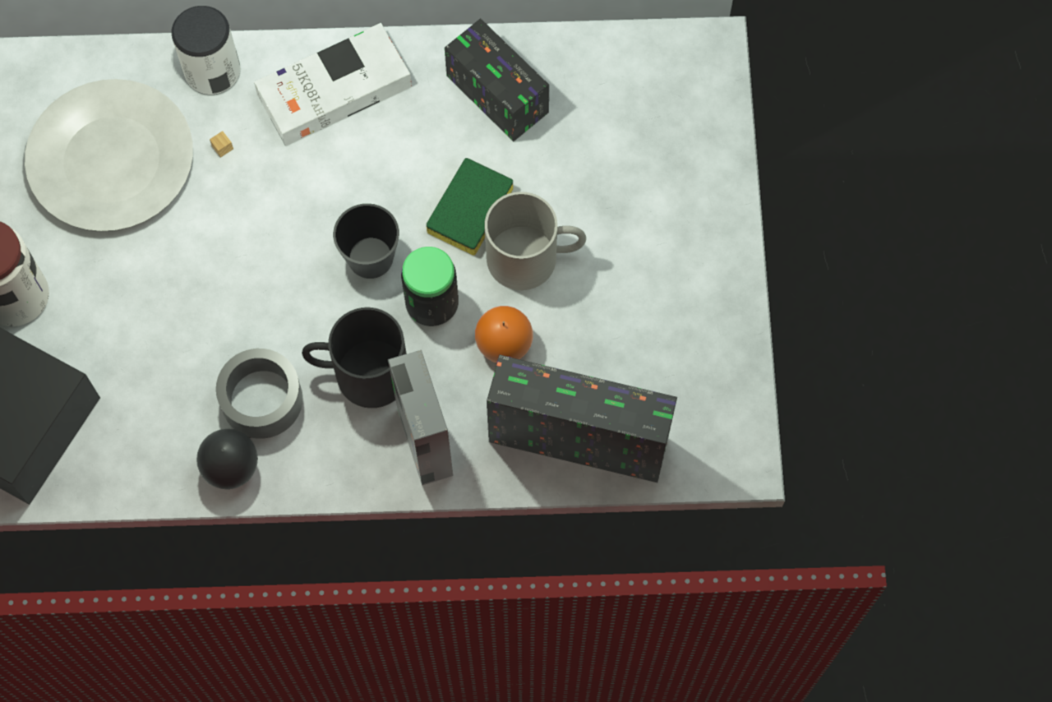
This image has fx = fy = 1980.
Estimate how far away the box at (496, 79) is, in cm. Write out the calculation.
Physical size ≈ 15.0 cm
Endpoints: (455, 39), (539, 120)
Apparent size = √((539 − 455)² + (120 − 39)²) = 117 px
Depth = focal length × physical size / apparent size = 1980 × 15.0 / 117 = 253.8 cm
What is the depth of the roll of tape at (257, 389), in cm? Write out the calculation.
Physical size ≈ 11.1 cm
Endpoints: (245, 350), (273, 436)
Apparent size = √((273 − 245)² + (436 − 350)²) = 90 px
Depth = focal length × physical size / apparent size = 1980 × 11.1 / 90 = 244.2 cm
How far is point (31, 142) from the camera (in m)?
2.556
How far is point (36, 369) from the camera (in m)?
2.374
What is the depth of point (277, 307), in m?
2.498
